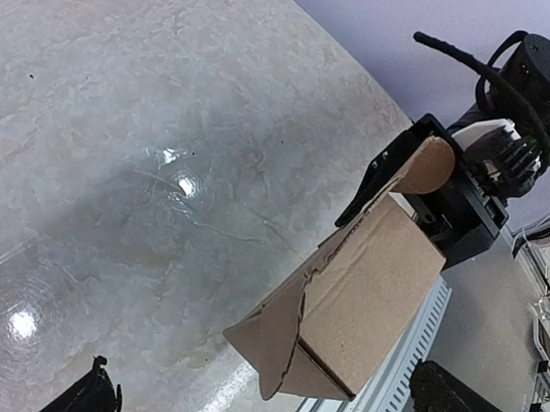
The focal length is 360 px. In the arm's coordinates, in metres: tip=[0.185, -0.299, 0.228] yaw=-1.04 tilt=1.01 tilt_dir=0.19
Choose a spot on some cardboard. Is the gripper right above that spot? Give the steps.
Cardboard: pixel (323, 332)
Going straight down, the gripper lands at: (143, 378)
Offset right in the image ≈ 0.053 m
Offset up in the image ≈ 0.023 m
Image right, in the arm's axes = (cos(yaw), sin(yaw)) = (cos(-1.04), sin(-1.04)) = (0.506, -0.862)
Image up, in the arm's axes = (-sin(yaw), cos(yaw)) = (0.862, 0.506)
Move = offset right × image right + offset up × image up = 0.053 × (0.506, -0.862) + 0.023 × (0.862, 0.506) = (0.047, -0.034) m
Target = tip + move = (0.185, -0.299) + (0.047, -0.034) = (0.232, -0.333) m
Distance to move = √(0.047² + (-0.034)²) = 0.058 m
Lined up (within 0.02 m)? 0.058 ≥ 0.02, so no
